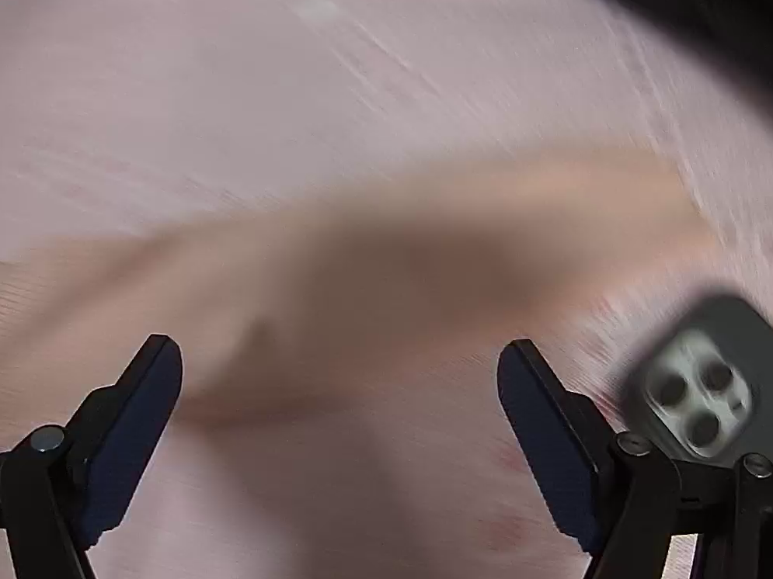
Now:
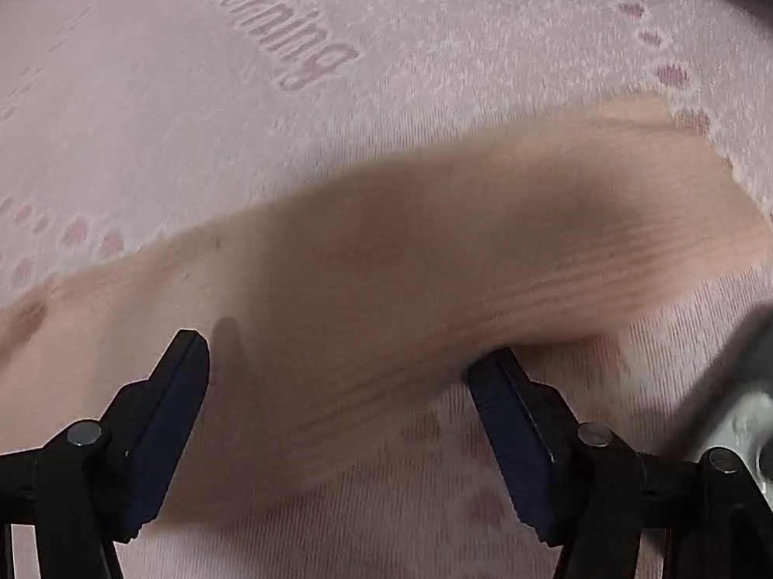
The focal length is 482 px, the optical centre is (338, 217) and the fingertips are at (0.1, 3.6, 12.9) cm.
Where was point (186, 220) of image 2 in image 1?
[289, 185]
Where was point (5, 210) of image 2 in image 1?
[99, 164]
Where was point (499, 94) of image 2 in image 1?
[529, 121]
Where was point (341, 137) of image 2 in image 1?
[410, 138]
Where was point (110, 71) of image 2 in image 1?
[204, 64]
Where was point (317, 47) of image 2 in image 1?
[390, 69]
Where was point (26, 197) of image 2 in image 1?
[122, 155]
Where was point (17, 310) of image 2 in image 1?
[119, 251]
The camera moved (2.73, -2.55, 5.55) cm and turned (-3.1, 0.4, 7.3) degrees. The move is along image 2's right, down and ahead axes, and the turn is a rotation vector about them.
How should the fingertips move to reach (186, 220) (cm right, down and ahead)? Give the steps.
Same point in image 1: (289, 185)
Lens distortion: small
With the camera's turn undone = (289, 185) rotated by (3.1, -0.4, -7.3) degrees = (280, 165)
Shift in x = 280 − 186 = 94 px
Pixels from centre = 280 − 338 = -58 px
Depth = (focal length × move right − pixels from centre × move ahead) / shift = (482 × 2.73 − (-58) × 5.55) / 94 = (1315.86 − (-321.9)) / 94 = 1637.76 / 94 = 17.4 cm
Right of the camera ≈ -5.7 cm
Down from the camera ≈ 0.1 cm
Offset = (right, down, depth) − fingertips = (-5.7, 0.1, 17.4) − (0.1, 3.6, 12.9) = (-5.8, -3.5, 4.5) cm
Between the fingers? no
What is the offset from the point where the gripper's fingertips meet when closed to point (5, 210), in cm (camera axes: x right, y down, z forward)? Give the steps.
Same point in image 1: (99, 164)
Lens distortion: too large to triangulate
Depth by eye ≈ 21.7 cm
Right of the camera ≈ -18.1 cm
Down from the camera ≈ -0.4 cm
Offset = (right, down, depth) − fingertips = (-18.1, -0.4, 21.7) − (0.1, 3.6, 12.9) = (-18.2, -4.0, 8.8) cm
Between the fingers? no
